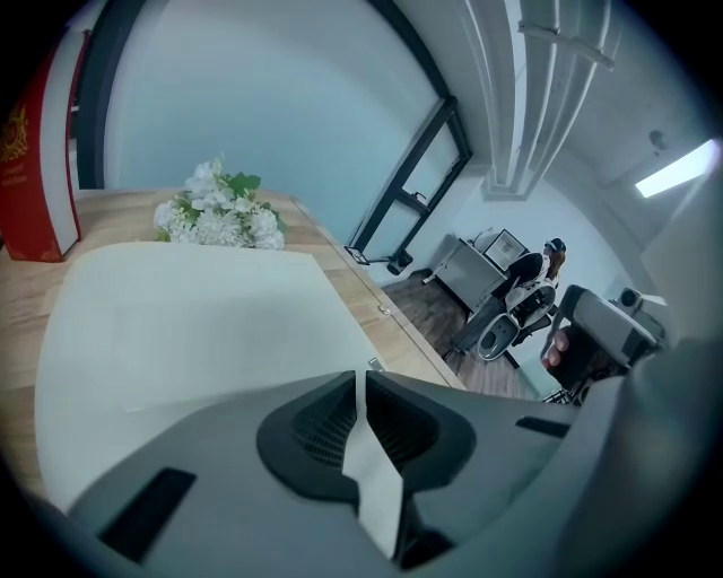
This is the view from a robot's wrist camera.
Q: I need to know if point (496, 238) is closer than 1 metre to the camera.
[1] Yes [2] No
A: [2] No
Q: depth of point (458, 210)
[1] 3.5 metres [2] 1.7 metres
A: [2] 1.7 metres
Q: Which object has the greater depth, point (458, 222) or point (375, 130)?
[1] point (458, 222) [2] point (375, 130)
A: [1] point (458, 222)
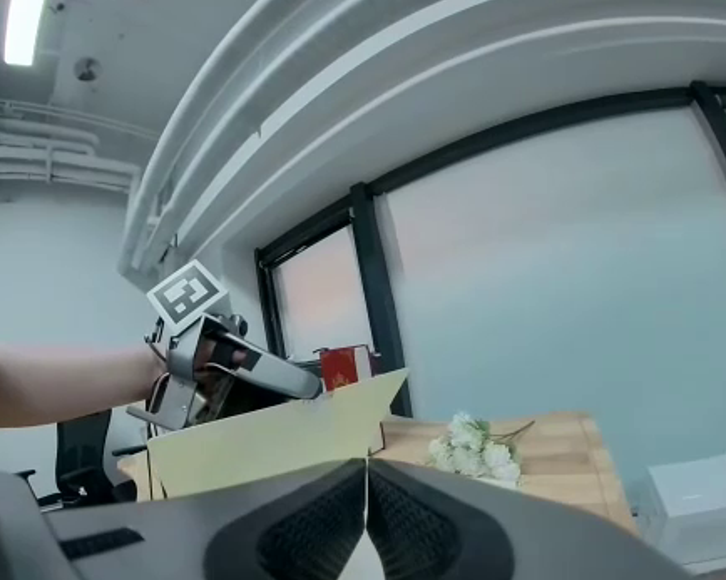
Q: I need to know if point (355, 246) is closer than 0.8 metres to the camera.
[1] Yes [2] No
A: [2] No
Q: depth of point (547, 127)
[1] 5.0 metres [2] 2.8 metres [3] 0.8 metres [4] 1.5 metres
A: [3] 0.8 metres
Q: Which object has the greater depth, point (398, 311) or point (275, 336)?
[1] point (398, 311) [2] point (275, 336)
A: [2] point (275, 336)
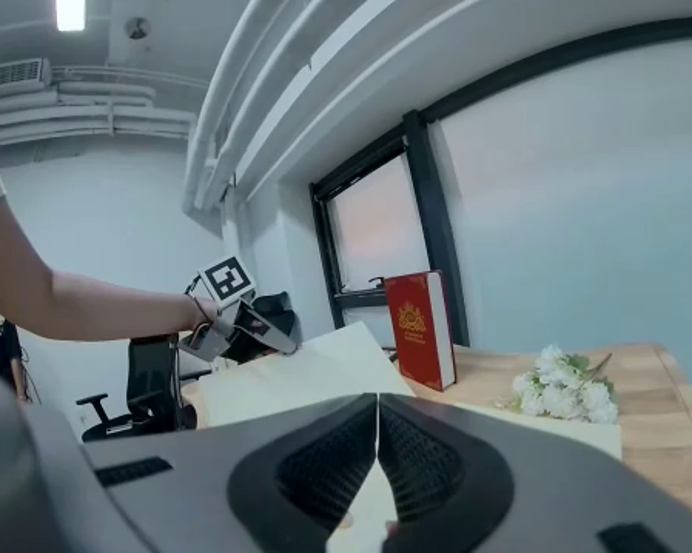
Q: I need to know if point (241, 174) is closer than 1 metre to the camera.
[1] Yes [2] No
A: [2] No
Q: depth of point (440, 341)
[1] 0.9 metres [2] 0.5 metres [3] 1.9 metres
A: [2] 0.5 metres
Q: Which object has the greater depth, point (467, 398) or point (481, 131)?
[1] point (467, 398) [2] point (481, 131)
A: [2] point (481, 131)
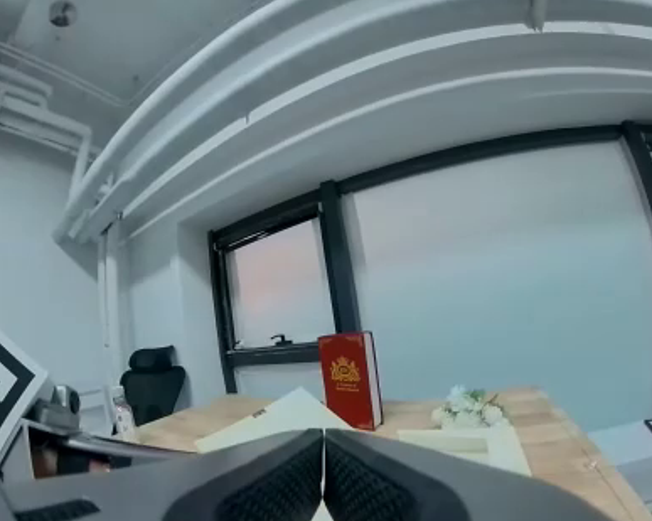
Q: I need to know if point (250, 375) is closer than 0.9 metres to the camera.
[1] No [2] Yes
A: [1] No
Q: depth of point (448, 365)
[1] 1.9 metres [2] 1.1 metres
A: [2] 1.1 metres
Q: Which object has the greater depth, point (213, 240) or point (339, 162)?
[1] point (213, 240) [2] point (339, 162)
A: [1] point (213, 240)
